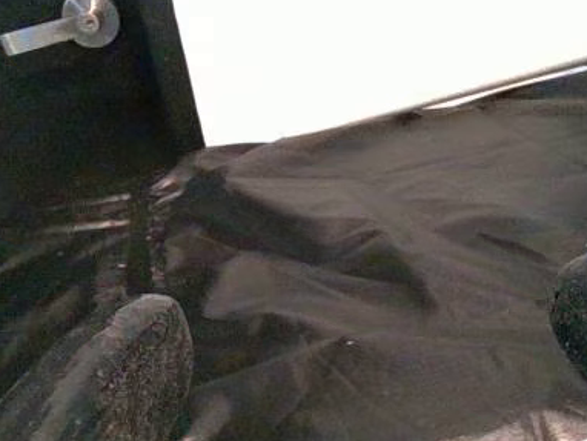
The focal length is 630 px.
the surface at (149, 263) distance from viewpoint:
38.6 centimetres
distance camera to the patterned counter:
no patterned counter in view
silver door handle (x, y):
(68, 20)
